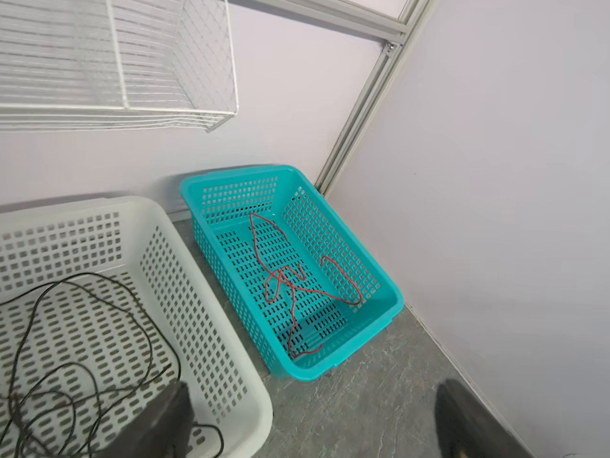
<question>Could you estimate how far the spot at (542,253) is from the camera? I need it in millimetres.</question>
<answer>559 millimetres</answer>
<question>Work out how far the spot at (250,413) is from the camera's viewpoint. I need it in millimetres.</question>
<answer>357 millimetres</answer>
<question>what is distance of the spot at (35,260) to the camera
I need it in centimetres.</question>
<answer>40.8 centimetres</answer>
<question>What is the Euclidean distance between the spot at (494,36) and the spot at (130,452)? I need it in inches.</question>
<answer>27.4 inches</answer>
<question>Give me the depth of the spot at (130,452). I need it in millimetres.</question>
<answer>69 millimetres</answer>
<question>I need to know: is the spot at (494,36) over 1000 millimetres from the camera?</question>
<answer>No</answer>
